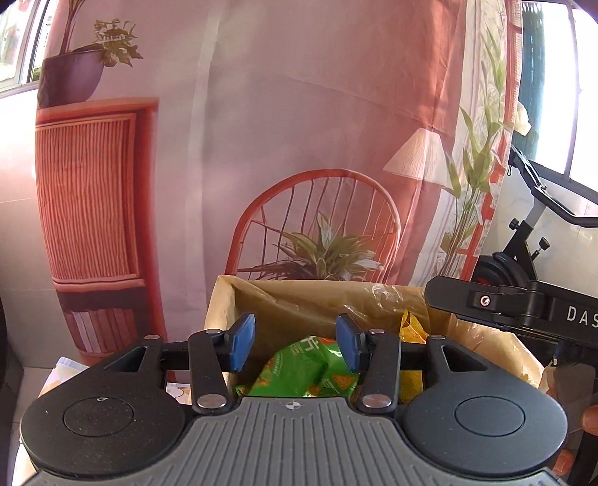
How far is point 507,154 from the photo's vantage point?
27.56 inches

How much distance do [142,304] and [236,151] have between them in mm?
304

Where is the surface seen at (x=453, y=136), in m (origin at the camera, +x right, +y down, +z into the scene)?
(0.396, -0.288, 0.566)

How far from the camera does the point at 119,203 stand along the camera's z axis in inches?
13.72

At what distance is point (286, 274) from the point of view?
542 mm

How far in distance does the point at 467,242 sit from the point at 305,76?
0.733m

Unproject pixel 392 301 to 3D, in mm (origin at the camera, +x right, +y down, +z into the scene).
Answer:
(112, 55, 299)

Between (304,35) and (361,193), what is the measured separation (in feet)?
1.036

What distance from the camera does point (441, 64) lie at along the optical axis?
46.0 centimetres

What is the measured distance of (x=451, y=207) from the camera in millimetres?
679

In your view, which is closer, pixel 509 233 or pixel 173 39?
pixel 173 39

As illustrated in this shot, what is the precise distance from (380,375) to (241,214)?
0.407 metres

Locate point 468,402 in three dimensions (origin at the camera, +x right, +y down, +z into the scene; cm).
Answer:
(4.4, 3.8, 5.3)

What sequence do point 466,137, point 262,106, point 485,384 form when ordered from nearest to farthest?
point 485,384 < point 262,106 < point 466,137

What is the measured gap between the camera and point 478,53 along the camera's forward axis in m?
0.485

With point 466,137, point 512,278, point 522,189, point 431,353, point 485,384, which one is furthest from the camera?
point 522,189

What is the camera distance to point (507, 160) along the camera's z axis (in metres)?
0.714

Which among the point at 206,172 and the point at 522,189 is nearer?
the point at 206,172

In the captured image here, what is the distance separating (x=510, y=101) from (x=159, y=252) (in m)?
1.069

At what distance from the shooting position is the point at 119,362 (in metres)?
0.074

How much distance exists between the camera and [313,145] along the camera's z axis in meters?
0.445

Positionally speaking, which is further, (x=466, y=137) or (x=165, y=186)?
(x=466, y=137)

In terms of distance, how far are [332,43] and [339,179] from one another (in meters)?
0.250
